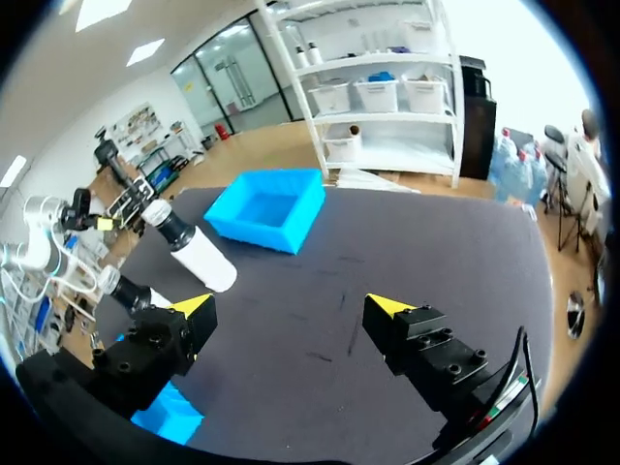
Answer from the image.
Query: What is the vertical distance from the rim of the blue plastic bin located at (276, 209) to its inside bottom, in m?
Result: 0.068 meters
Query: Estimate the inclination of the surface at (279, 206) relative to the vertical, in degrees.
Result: 88°
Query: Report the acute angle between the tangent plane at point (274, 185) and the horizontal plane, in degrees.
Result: 83°
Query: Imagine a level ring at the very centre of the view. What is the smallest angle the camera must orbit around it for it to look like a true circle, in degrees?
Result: 44°
